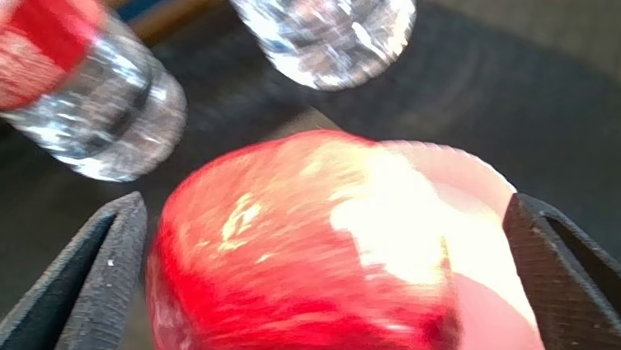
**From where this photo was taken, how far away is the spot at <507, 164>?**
It's about 19.6 centimeters away.

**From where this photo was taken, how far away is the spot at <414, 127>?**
It's about 21.9 centimeters away.

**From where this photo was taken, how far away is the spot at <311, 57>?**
It's about 23.2 centimeters away.

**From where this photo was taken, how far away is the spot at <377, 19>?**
It's about 22.5 centimeters away.

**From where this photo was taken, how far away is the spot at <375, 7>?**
It's about 22.2 centimeters away.

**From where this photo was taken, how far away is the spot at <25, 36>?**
It's about 20.7 centimeters away.

